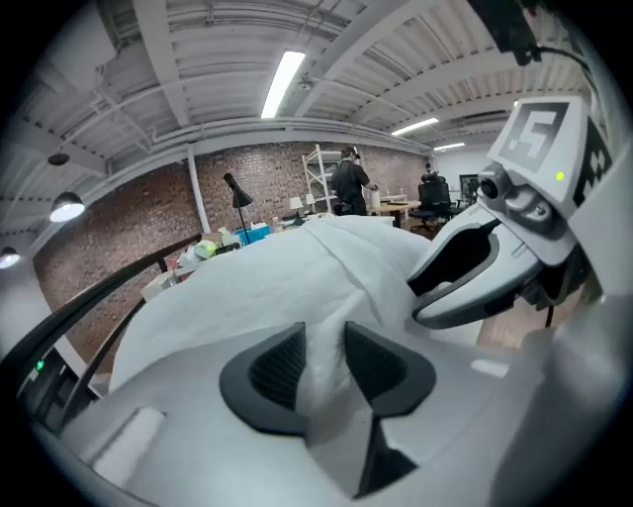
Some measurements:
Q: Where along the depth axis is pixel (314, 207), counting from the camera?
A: Pixel (314, 207) sits about 295.5 cm away.
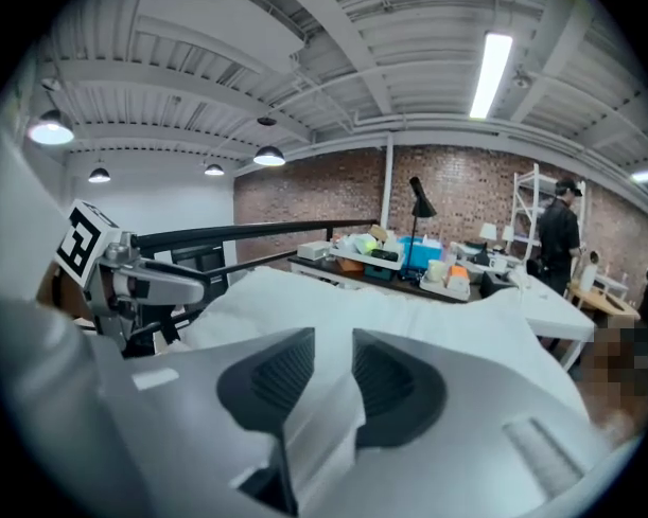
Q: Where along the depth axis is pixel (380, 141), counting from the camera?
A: Pixel (380, 141) sits about 238.2 cm away.
